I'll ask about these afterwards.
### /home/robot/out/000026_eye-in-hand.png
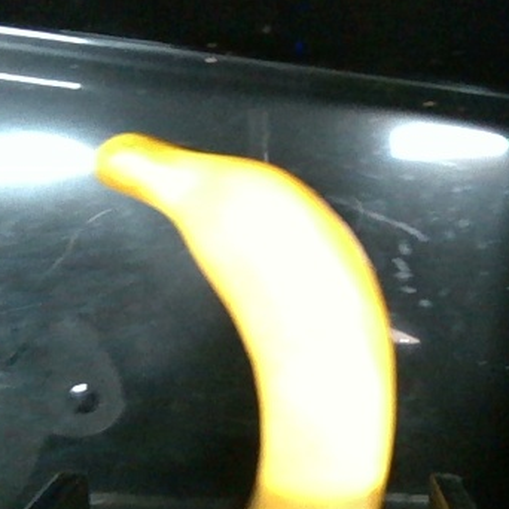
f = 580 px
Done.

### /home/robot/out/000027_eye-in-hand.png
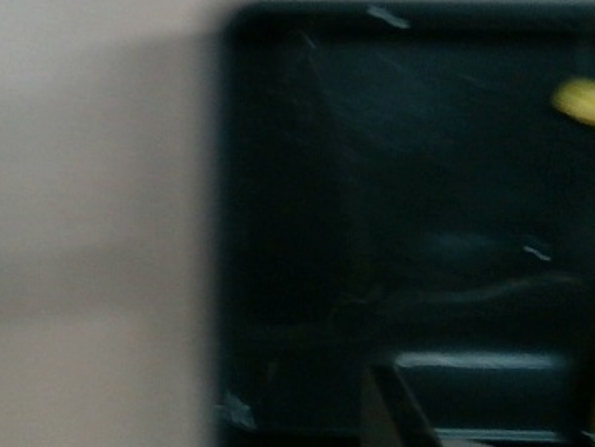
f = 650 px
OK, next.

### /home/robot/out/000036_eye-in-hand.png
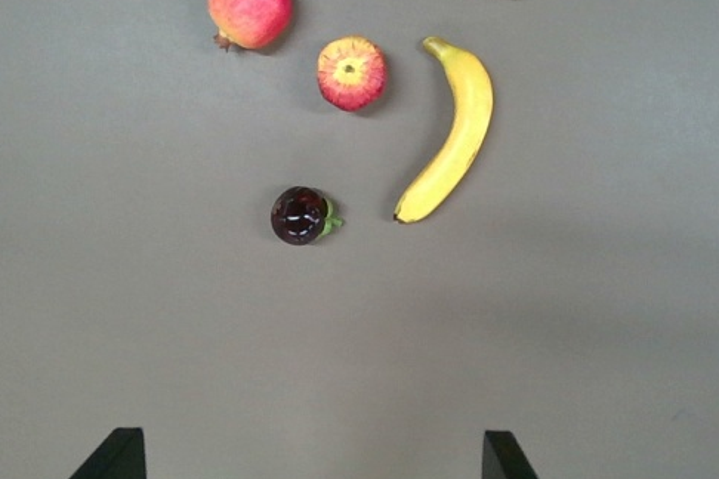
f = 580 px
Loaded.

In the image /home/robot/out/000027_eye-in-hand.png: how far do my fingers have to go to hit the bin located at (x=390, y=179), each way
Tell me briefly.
Should be 9.8 cm right, 3.5 cm up and 15.7 cm forward.
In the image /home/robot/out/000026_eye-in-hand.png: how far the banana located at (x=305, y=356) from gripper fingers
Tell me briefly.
Roughly 5.6 cm.
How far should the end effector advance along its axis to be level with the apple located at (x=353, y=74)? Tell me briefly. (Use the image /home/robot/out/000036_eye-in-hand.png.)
The apple located at (x=353, y=74): 40.1 cm.
